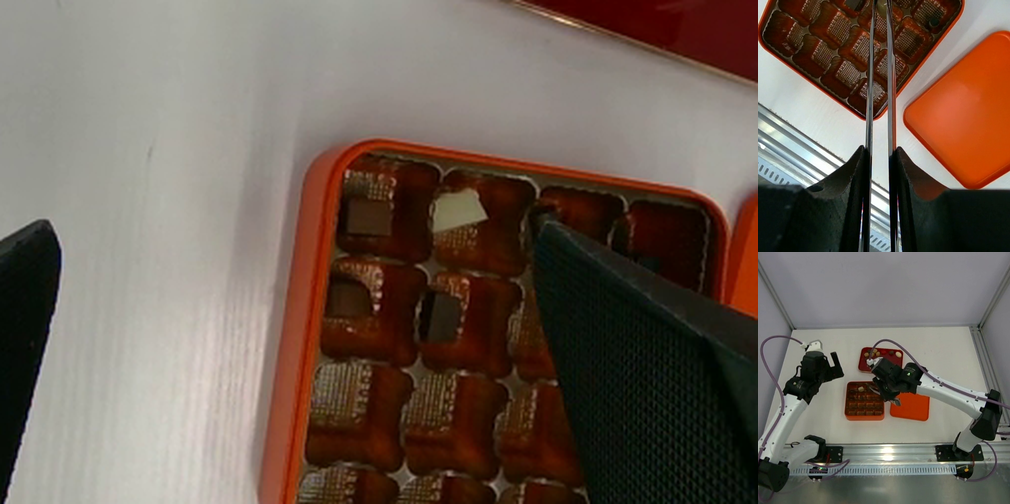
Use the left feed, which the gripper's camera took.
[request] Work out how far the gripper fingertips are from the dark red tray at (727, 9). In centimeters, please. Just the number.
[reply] 35.4
